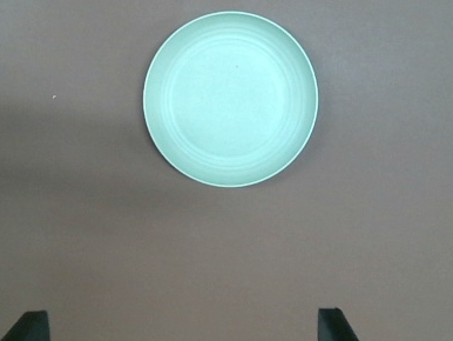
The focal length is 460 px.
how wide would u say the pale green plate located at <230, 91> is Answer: Roughly 22.5 cm
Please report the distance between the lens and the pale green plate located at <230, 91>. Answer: Roughly 60.3 cm
